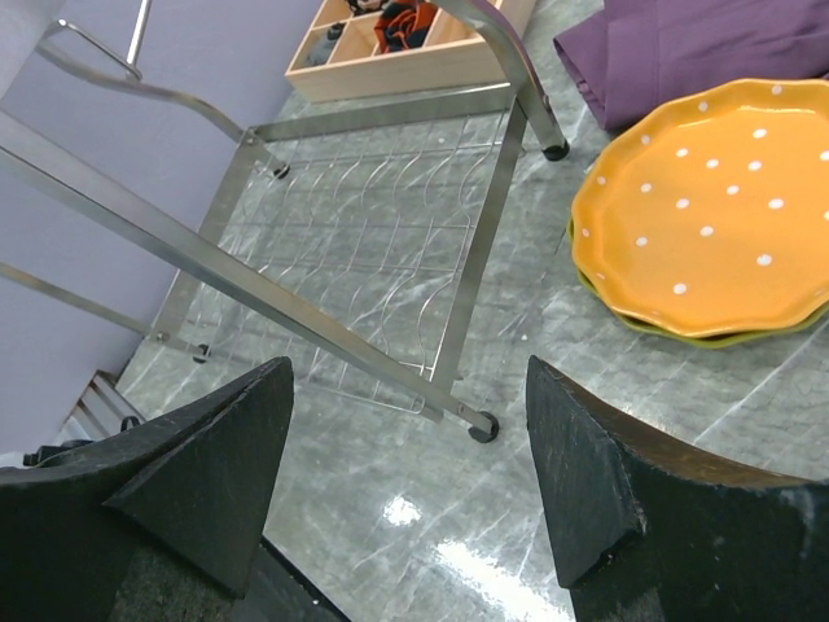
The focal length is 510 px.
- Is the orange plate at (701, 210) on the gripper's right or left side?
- right
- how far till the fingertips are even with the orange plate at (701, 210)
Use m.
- 0.198 m
